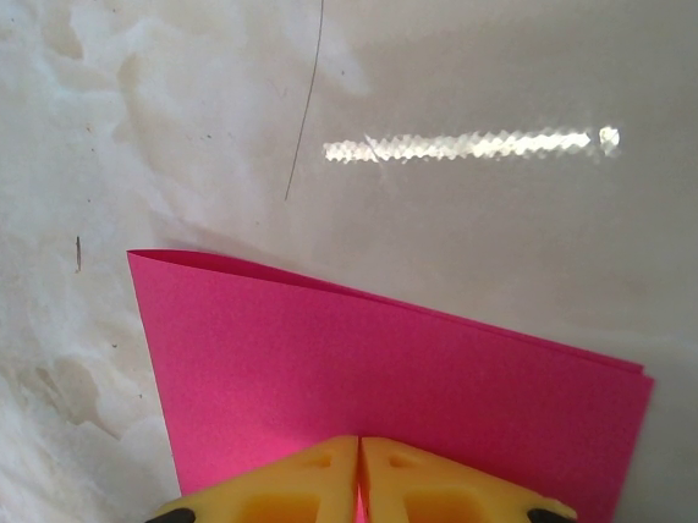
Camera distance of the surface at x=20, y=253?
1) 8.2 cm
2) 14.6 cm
2)

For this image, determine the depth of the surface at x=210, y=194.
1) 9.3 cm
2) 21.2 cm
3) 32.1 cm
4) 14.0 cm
1)

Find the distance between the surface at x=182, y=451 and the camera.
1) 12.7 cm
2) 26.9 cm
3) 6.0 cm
1)

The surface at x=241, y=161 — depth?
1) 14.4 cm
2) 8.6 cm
2)

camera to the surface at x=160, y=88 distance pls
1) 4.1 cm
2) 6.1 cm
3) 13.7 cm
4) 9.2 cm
4)

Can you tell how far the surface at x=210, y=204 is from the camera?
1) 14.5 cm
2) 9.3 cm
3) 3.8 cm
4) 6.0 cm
2)

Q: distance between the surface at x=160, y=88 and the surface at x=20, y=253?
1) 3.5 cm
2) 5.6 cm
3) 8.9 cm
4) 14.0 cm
3)

